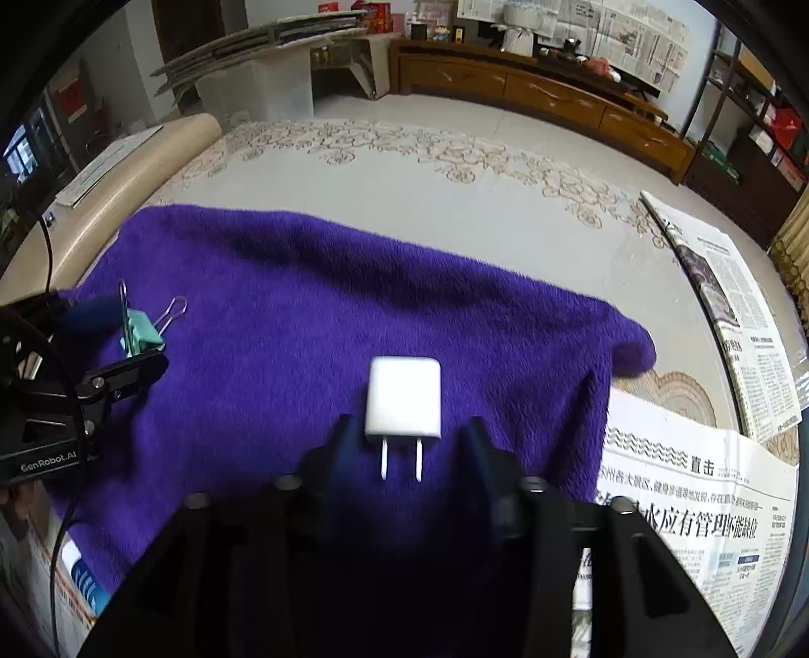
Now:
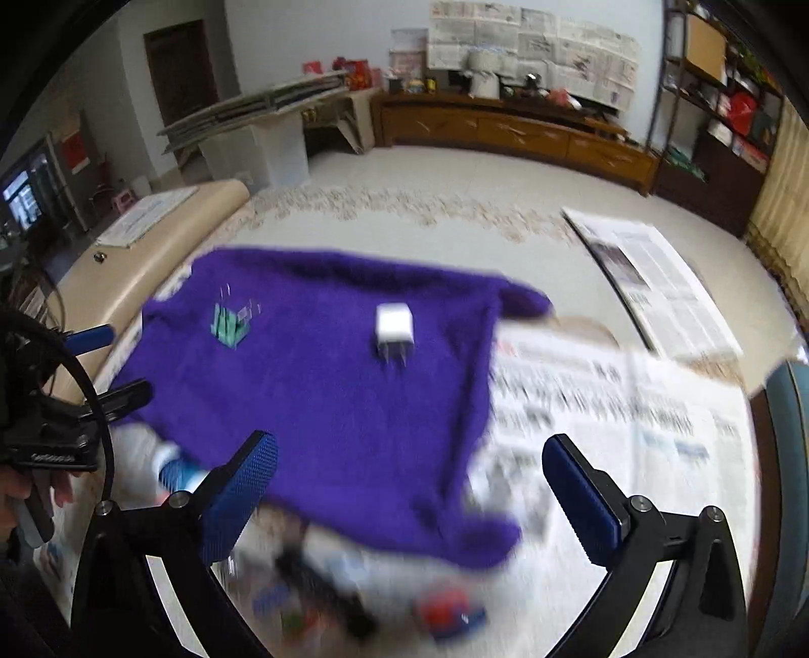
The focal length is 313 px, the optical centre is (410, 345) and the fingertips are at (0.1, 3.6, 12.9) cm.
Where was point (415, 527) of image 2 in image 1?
out of view
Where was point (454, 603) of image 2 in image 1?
out of view
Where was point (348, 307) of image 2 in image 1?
[317, 323]
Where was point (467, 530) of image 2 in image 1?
out of view
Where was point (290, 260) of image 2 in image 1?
[235, 229]
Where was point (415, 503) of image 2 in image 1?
out of view
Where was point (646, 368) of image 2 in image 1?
[743, 459]
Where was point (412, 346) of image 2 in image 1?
[437, 440]
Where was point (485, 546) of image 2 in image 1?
out of view
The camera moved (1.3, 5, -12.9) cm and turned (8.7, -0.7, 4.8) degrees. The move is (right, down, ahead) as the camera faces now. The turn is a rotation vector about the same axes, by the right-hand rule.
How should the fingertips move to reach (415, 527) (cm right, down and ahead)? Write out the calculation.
Same point in image 1: out of view, so can't triangulate
Estimated depth ≈ 14.5 cm
Right of the camera ≈ 0.2 cm
Down from the camera ≈ 9.5 cm
From the fingertips = (right, down, depth) − fingertips = (0.2, 9.5, 14.5) − (0.1, 3.6, 12.9) = (0.1, 5.9, 1.6) cm
Would closing now pinch that exact spot? no
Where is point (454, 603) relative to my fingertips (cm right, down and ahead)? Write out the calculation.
Same point in image 1: out of view, so can't triangulate
Estimated depth ≈ 12.8 cm
Right of the camera ≈ 2.5 cm
Down from the camera ≈ 14.3 cm
From the fingertips = (right, down, depth) − fingertips = (2.5, 14.3, 12.8) − (0.1, 3.6, 12.9) = (2.4, 10.7, -0.1) cm
Would closing now pinch that exact spot? no
